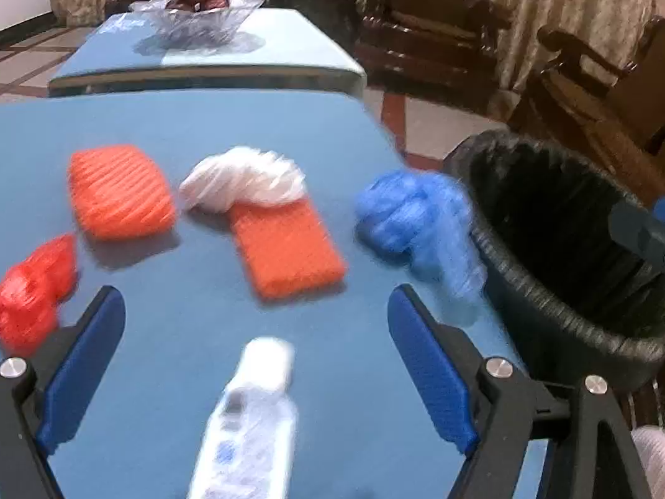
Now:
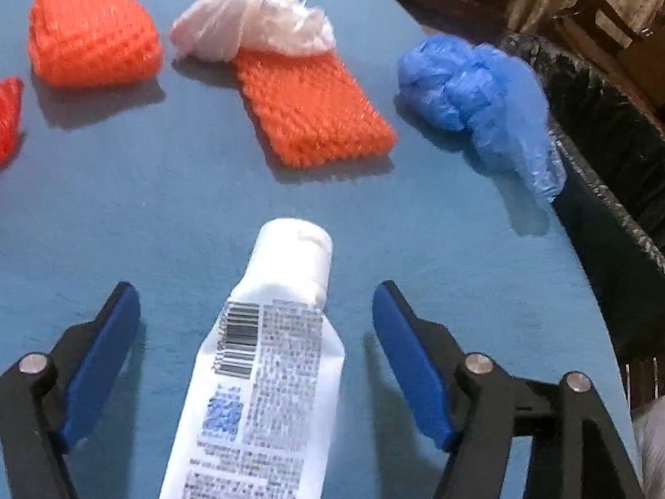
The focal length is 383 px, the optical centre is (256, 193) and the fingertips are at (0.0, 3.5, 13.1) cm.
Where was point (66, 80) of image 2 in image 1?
[107, 235]
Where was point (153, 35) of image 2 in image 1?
[168, 197]
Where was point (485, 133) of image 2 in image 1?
[421, 253]
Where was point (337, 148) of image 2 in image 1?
[302, 281]
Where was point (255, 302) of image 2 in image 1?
[241, 390]
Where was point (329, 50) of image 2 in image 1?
[299, 198]
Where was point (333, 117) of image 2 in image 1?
[300, 257]
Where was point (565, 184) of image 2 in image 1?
[486, 284]
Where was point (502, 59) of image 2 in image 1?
[437, 188]
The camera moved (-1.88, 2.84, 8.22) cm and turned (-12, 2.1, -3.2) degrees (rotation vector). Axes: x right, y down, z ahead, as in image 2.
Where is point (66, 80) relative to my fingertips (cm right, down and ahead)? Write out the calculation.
Match in image 1: (107, 235)
Lens distortion: too large to triangulate
Depth ~ 17.5 cm
Right of the camera ~ -9.9 cm
Down from the camera ~ -5.9 cm
Offset = (right, down, depth) - fingertips = (-9.9, -5.9, 17.5) - (0.0, 3.5, 13.1) = (-9.9, -9.4, 4.4) cm
Would the fingertips close on that exact spot? no
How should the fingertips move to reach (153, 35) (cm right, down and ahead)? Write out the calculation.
Match in image 1: (168, 197)
Lens distortion: too large to triangulate
Depth ~ 19.3 cm
Right of the camera ~ -5.7 cm
Down from the camera ~ -8.7 cm
Offset = (right, down, depth) - fingertips = (-5.7, -8.7, 19.3) - (0.0, 3.5, 13.1) = (-5.7, -12.2, 6.2) cm
Would the fingertips close on that exact spot? no
